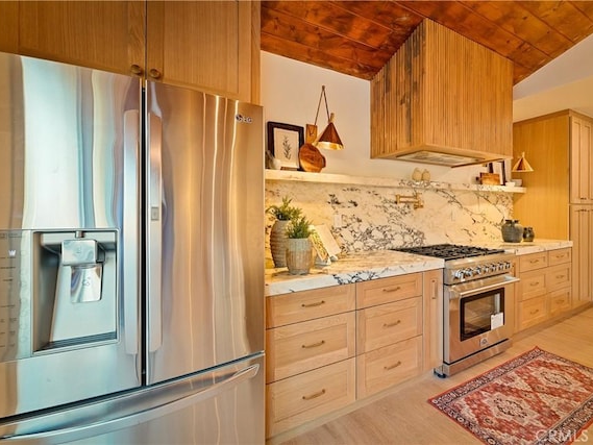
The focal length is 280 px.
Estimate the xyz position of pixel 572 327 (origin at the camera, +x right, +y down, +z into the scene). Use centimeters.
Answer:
(301, 115, 297)

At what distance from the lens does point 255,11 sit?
57.9 inches

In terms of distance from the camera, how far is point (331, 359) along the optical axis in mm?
1639

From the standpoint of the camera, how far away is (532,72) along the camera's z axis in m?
2.83

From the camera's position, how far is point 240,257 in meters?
1.23

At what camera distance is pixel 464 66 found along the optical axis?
2339 millimetres

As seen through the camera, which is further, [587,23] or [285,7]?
[587,23]

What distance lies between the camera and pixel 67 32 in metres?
1.11

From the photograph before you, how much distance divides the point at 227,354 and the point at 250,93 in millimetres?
1248

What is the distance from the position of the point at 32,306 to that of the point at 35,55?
35.4 inches

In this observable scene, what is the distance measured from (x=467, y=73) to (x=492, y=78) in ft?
1.18

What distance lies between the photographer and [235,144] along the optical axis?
1.21 m

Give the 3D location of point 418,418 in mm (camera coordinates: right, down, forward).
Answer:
(750, 1202, 1706)

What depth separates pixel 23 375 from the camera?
2.95 feet

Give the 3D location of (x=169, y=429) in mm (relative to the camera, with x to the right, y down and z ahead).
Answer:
(-489, 801, 1106)

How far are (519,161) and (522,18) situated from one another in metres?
1.54

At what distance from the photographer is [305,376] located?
157cm

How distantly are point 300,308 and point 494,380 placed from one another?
1681 millimetres

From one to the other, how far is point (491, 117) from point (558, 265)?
1885 millimetres

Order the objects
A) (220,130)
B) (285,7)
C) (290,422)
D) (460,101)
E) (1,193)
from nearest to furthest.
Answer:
(1,193) → (220,130) → (290,422) → (285,7) → (460,101)

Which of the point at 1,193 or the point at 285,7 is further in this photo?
the point at 285,7

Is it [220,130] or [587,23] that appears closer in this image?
[220,130]

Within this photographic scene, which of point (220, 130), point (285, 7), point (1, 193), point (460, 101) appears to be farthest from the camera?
point (460, 101)
